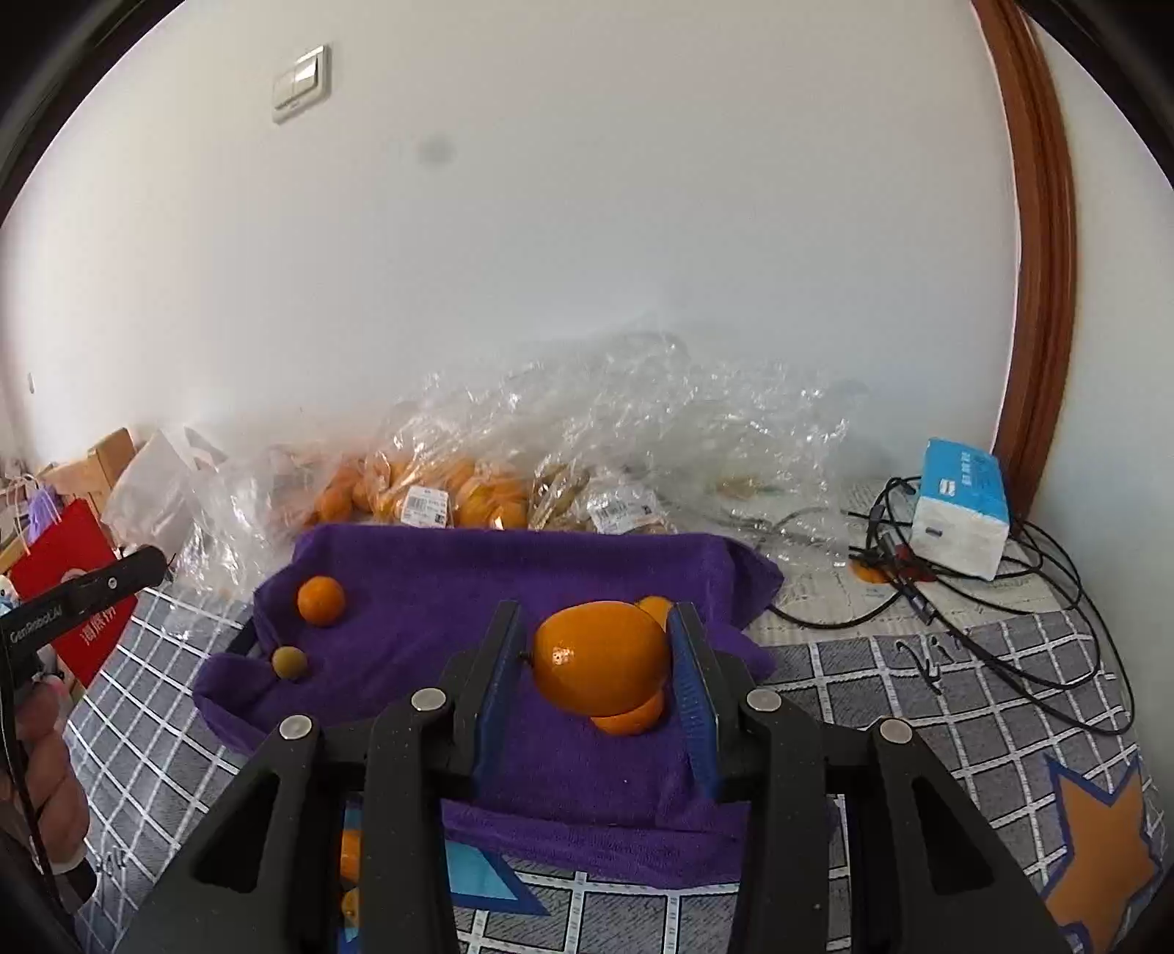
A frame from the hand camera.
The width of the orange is thirty-three millimetres.
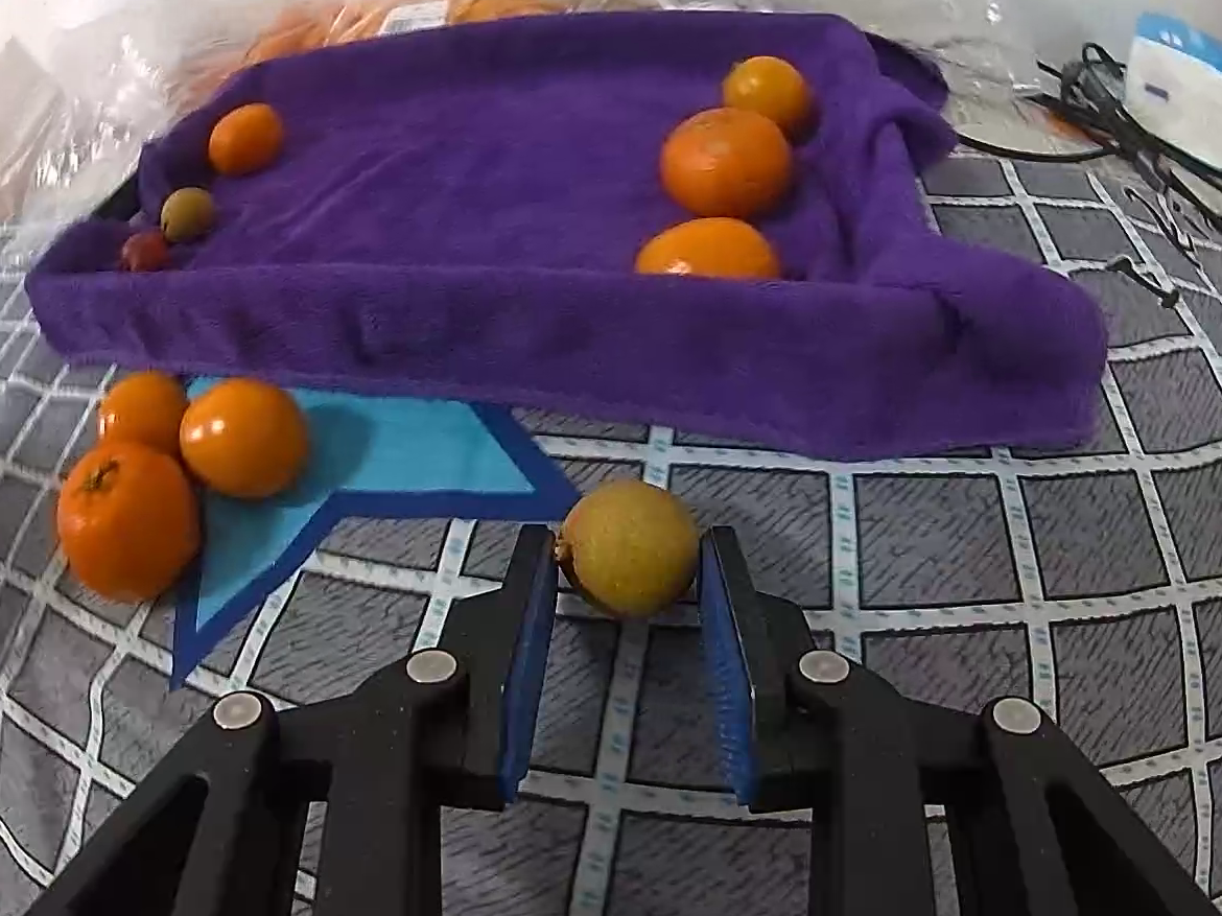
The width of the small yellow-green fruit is twenty-six millimetres.
